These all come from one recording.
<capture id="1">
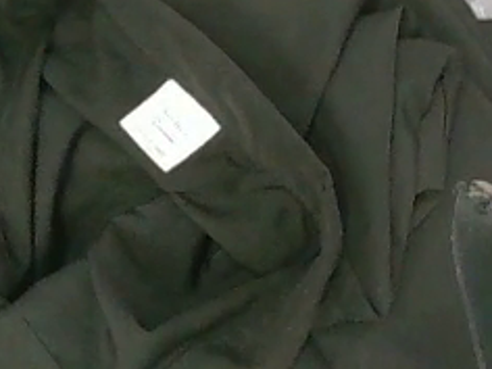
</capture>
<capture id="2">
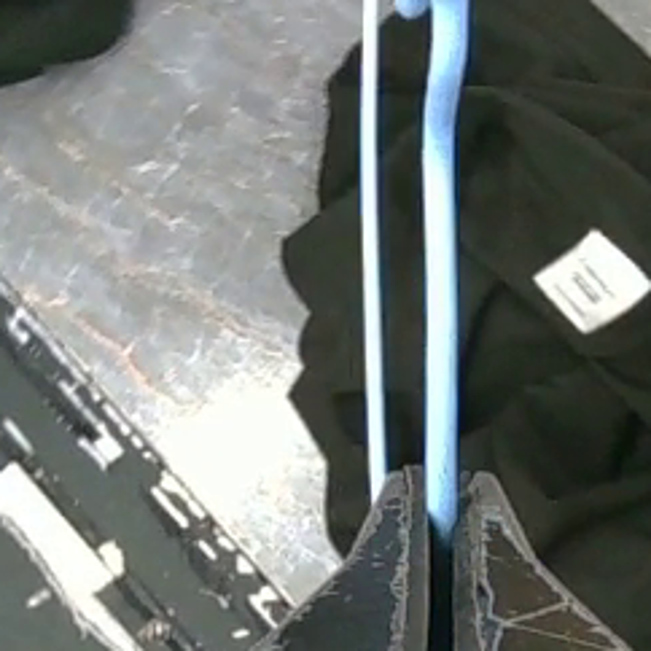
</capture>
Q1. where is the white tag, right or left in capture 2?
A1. Right.

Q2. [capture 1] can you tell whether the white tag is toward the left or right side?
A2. Left.

